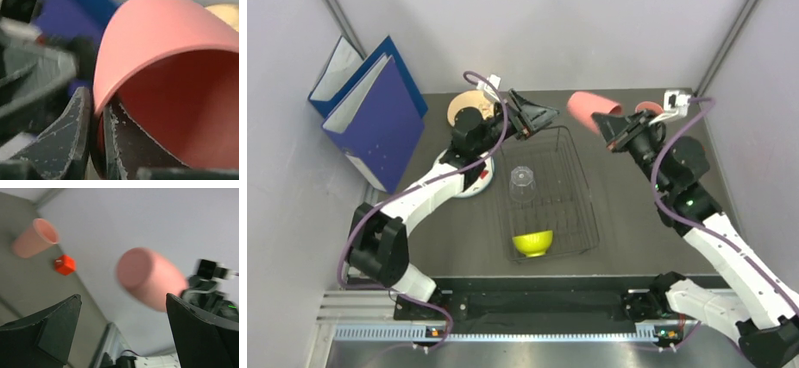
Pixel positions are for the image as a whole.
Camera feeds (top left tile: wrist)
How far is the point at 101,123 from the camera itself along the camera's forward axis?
10.5 centimetres

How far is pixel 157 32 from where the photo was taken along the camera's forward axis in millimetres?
130

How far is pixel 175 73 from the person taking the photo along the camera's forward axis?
20.0cm

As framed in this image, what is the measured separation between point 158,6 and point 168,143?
0.07 metres

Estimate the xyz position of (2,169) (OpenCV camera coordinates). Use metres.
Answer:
(-0.011, 0.008, 0.035)

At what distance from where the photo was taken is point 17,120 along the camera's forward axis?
25.2 centimetres

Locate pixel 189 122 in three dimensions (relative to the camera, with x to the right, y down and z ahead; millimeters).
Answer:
(36, 16, 186)

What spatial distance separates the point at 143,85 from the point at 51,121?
0.12 metres

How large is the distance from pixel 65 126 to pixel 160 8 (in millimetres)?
81

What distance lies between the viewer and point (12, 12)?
0.34m

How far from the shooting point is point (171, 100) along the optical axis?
0.647ft

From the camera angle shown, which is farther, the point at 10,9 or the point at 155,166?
the point at 10,9

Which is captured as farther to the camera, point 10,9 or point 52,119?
point 10,9

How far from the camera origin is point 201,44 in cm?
11.0

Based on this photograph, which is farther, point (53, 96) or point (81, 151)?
point (53, 96)

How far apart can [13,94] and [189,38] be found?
163mm

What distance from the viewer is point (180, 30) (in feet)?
0.41

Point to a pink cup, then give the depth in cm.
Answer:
(197, 72), 19.2 cm
